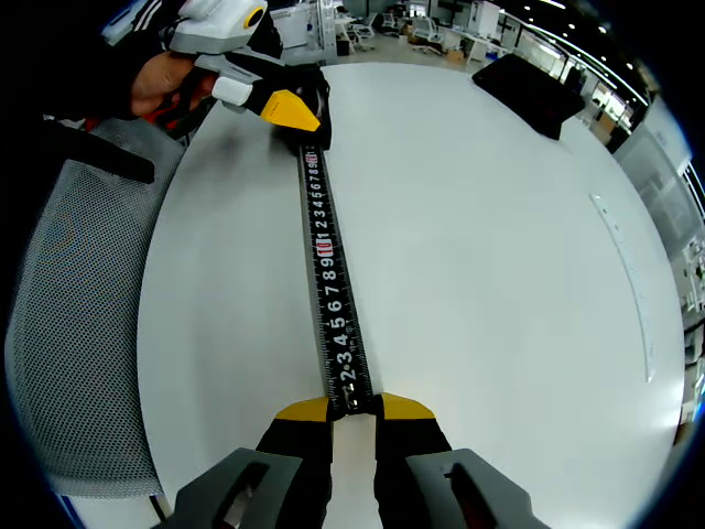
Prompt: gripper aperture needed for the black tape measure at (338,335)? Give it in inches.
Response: Looks like 0.8 inches.

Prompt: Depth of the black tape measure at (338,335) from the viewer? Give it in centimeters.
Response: Its depth is about 11.7 centimeters.

